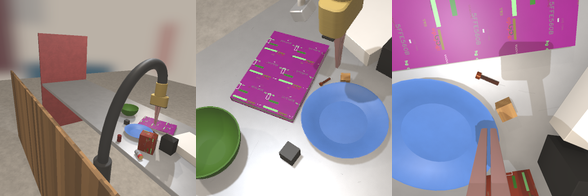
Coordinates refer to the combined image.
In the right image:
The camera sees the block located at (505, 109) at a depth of 18.3cm.
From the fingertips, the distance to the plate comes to 12.9cm.
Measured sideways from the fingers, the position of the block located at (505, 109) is 2.1cm right.
